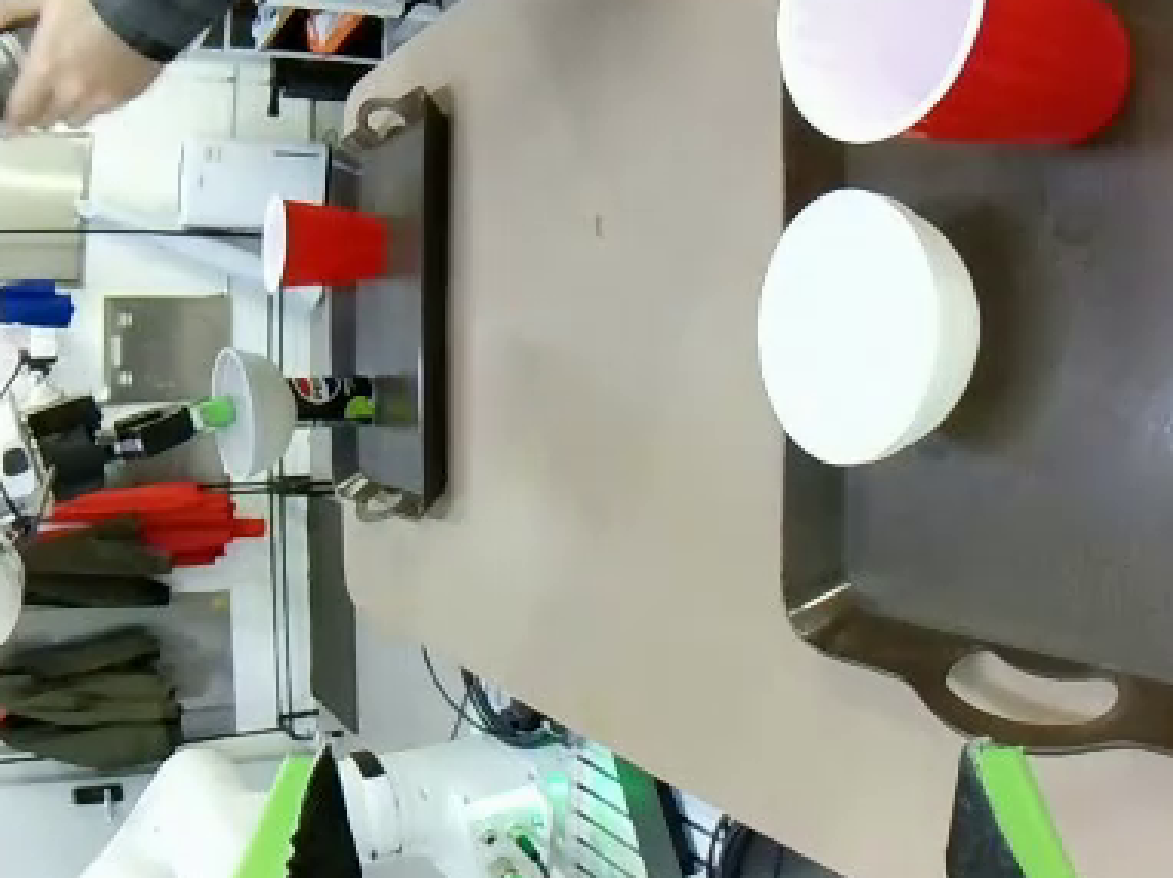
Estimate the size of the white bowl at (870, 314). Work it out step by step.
Physical span ≈ 10.8 cm
Edge pixels: (869, 191), (869, 462)
Span in pixels = 462 − 191 = 271 px
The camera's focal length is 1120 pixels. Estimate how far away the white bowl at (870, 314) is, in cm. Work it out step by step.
Distance = focal length × physical span / span in pixels = 1120 × 10.8 / 271 = 44.6 cm
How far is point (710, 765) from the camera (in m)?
0.642
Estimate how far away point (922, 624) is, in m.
0.489
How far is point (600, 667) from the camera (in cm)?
75.2
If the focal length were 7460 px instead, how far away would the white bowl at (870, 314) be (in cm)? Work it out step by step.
Distance = focal length × physical span / span in pixels = 7460 × 10.8 / 271 = 297.3 cm
